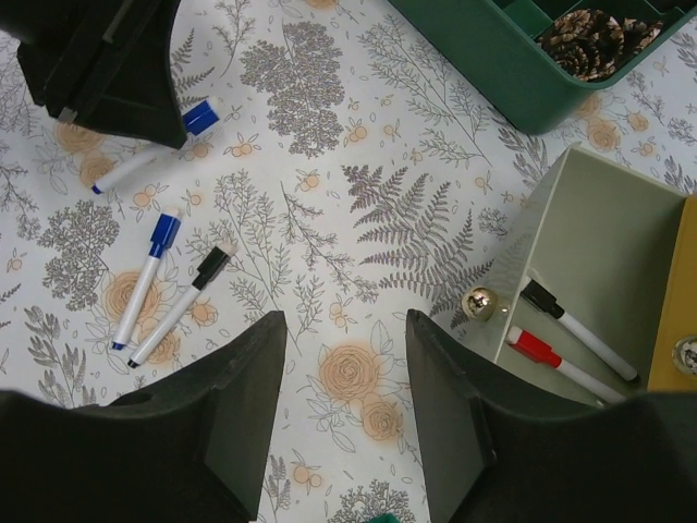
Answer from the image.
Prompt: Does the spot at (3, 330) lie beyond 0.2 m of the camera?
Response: yes

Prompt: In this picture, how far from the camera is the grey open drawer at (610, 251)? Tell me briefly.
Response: Approximately 0.300 m.

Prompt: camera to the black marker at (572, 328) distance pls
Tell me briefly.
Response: Maybe 0.301 m.

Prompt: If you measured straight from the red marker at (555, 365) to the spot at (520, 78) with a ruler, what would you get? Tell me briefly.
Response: About 0.211 m apart.

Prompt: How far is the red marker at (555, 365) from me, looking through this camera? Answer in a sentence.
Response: I'd say 0.295 m.

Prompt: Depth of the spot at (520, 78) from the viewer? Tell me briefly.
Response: Around 0.318 m.

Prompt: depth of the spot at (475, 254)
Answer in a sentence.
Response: Its depth is about 0.342 m.

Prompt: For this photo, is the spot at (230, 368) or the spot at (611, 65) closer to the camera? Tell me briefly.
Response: Going with the spot at (230, 368).

